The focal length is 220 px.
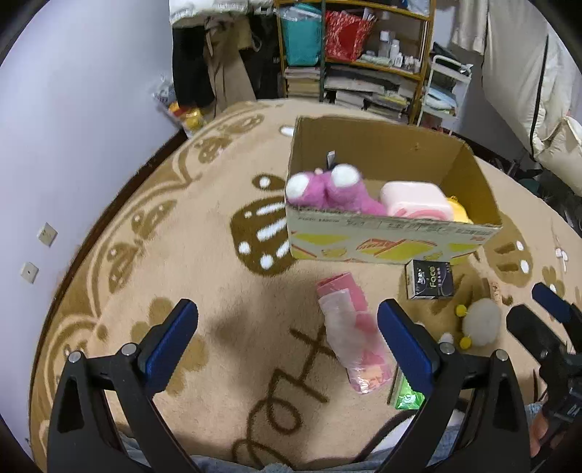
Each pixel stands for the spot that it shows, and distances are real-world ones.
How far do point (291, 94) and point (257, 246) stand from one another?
3.342 feet

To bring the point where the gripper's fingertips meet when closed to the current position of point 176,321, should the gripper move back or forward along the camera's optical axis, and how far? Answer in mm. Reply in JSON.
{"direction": "back", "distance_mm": 45}

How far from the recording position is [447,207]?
0.612 feet

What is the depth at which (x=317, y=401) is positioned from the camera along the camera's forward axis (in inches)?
7.41

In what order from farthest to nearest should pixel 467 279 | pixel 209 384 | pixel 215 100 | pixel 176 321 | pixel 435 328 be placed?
pixel 215 100 → pixel 467 279 → pixel 435 328 → pixel 209 384 → pixel 176 321

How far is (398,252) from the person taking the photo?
0.233 m

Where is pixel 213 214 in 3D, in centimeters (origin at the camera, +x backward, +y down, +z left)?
(-31.3, -3.4, 10.8)

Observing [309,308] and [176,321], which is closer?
[176,321]

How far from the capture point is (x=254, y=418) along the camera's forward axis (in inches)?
7.08

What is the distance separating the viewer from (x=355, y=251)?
241mm

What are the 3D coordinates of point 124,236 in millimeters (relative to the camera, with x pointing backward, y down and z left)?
(-317, -2, 286)

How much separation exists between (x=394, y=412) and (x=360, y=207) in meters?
0.228

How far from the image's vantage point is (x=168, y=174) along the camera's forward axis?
1.295 feet

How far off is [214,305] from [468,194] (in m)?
0.360

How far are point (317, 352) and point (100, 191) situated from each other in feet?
3.825

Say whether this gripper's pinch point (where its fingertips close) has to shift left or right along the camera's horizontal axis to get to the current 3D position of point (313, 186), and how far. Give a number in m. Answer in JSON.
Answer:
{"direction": "right", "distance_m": 0.020}

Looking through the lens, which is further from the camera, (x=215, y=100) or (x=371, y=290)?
(x=215, y=100)

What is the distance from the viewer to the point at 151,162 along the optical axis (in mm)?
1024

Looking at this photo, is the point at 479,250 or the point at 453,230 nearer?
the point at 453,230

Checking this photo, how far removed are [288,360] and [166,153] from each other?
1282mm

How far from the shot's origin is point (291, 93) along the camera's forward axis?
977 millimetres

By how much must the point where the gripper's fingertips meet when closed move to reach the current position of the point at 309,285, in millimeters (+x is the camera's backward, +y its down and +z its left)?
(-128, 22, -25)

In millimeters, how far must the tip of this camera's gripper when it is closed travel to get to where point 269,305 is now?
127

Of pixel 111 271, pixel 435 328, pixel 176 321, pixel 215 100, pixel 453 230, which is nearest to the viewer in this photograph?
pixel 176 321

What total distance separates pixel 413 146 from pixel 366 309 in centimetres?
22.2

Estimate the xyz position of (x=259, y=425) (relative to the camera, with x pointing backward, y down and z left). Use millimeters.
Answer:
(-175, 201, 30)

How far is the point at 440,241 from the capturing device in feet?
0.654
